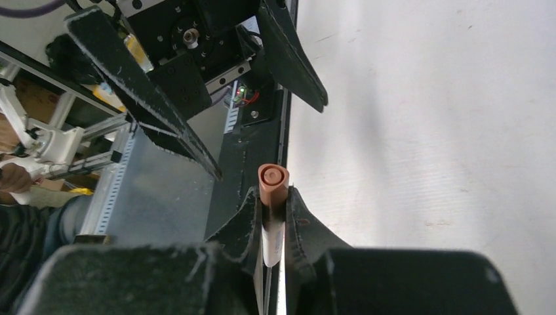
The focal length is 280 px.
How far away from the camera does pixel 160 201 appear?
58.7 centimetres

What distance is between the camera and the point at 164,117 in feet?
0.59

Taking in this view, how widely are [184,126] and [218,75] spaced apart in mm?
84

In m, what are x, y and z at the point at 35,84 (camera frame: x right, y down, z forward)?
(-1.940, -0.599, 2.238)

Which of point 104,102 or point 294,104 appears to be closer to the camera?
point 294,104

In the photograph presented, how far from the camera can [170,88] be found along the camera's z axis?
0.22m

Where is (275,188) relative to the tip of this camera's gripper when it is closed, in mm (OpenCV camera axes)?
(0, -7, -36)

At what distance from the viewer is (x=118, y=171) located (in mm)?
732

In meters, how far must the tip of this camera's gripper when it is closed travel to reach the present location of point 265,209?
0.04

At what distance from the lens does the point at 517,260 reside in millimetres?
262

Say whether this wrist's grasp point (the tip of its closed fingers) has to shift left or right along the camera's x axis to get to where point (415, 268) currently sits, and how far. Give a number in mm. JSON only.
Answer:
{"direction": "right", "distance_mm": 17}

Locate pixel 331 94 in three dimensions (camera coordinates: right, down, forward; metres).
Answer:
(0.086, -0.106, 0.458)

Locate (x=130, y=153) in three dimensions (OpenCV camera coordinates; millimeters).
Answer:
(-389, -18, 737)

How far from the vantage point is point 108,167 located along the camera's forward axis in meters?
0.77

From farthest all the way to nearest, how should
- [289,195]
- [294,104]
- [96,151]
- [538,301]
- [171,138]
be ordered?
[96,151] → [294,104] → [538,301] → [171,138] → [289,195]

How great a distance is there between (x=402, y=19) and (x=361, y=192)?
0.29 m

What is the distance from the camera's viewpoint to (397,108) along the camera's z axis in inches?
15.25

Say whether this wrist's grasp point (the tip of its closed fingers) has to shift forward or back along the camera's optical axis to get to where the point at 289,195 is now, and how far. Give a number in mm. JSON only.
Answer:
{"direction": "back", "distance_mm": 26}

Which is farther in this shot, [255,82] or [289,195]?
[255,82]

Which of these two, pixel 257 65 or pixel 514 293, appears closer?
pixel 514 293

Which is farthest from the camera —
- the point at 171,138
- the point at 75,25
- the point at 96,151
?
the point at 96,151

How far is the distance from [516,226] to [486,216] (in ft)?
0.08

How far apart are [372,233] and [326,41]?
34.9cm

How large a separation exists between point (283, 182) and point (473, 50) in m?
0.39

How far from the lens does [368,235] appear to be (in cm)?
34.1

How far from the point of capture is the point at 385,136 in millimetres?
380

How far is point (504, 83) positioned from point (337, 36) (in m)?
0.27
